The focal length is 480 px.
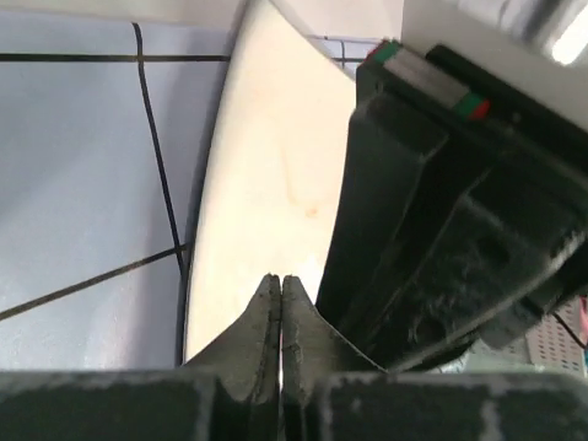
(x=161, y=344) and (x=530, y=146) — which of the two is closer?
(x=530, y=146)

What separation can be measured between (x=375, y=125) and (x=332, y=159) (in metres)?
0.208

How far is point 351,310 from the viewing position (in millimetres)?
135

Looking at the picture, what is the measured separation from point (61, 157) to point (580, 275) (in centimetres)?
16.8

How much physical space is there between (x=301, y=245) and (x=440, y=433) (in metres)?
0.250

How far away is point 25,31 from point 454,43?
0.142m

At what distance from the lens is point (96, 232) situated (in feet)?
0.596

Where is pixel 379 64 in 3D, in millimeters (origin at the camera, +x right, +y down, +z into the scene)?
(19, -35, 108)

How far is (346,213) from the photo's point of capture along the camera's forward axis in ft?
0.404

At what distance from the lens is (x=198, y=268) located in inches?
8.55

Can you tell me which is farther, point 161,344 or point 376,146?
point 161,344

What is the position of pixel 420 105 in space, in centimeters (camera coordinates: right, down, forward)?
(2.7, -2.5, 10.2)

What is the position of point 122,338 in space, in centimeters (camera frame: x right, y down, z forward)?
(-6.9, 4.7, 19.0)

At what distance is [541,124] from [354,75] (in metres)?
0.252

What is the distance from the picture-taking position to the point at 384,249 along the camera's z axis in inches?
4.65

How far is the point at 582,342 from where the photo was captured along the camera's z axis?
0.706m

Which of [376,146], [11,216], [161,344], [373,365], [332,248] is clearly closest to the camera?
[373,365]

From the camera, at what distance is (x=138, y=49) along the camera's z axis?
19.8 centimetres

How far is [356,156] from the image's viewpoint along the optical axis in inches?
4.36

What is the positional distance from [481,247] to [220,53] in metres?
0.179

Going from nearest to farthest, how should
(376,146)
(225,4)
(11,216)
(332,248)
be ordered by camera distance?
(376,146) < (332,248) < (11,216) < (225,4)

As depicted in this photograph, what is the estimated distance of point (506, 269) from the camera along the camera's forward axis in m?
0.095
